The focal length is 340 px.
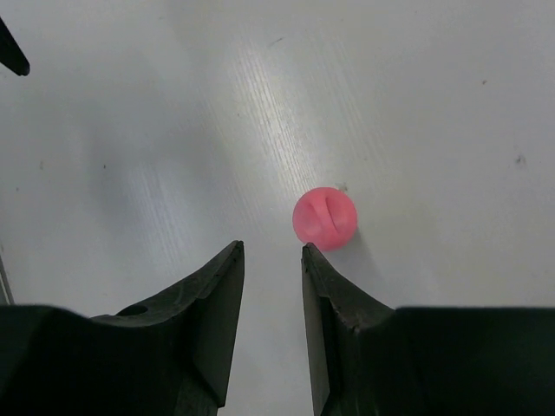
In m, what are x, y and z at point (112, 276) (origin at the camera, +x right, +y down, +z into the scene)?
(-0.187, 0.077, 0.366)

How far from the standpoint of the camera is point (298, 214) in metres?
0.219

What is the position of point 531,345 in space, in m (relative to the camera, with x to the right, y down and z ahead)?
(0.023, 0.013, 0.032)

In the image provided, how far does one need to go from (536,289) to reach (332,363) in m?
0.338

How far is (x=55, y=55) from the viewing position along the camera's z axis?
385 millimetres

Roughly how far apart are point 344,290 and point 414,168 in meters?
0.269

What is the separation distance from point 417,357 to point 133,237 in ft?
1.235

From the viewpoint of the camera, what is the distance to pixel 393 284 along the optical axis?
0.328 metres

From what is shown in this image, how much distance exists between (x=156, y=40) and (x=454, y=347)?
1.377 feet

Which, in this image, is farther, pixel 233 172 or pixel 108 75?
pixel 108 75

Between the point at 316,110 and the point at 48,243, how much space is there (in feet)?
1.082

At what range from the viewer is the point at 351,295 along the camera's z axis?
3.43 inches

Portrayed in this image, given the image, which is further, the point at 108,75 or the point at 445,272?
the point at 108,75

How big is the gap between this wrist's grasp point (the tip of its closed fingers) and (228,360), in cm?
4.8

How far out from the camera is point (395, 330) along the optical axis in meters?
0.036

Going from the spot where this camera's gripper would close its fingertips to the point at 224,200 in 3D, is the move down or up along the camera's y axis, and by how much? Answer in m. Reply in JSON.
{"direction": "up", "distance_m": 0.024}

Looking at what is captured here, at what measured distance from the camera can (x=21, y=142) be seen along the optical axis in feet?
1.270

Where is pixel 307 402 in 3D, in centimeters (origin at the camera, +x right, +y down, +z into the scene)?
(2.2, 19.5, 33.4)

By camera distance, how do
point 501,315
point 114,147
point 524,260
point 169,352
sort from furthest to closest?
point 114,147, point 524,260, point 169,352, point 501,315

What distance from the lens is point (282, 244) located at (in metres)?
0.343

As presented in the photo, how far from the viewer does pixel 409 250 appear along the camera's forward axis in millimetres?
327

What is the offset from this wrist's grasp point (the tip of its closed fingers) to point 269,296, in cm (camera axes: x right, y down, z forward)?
(-1.0, 7.3, 19.4)

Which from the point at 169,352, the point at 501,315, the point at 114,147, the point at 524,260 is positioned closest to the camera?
the point at 501,315

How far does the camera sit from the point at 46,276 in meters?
0.377

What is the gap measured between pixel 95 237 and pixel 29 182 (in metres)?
0.104

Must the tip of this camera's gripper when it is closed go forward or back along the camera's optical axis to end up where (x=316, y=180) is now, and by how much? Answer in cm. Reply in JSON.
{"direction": "forward", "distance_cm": 19.2}

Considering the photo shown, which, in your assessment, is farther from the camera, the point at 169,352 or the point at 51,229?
the point at 51,229
